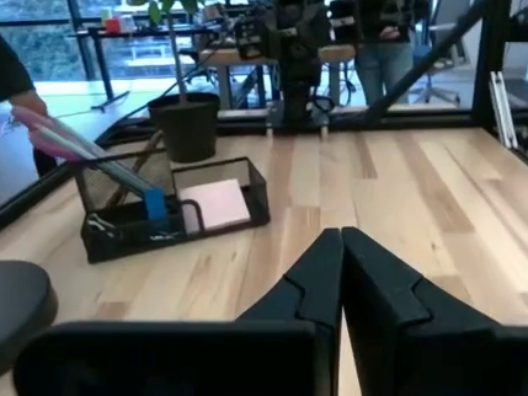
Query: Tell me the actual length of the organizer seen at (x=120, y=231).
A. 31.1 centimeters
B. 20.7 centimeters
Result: B. 20.7 centimeters
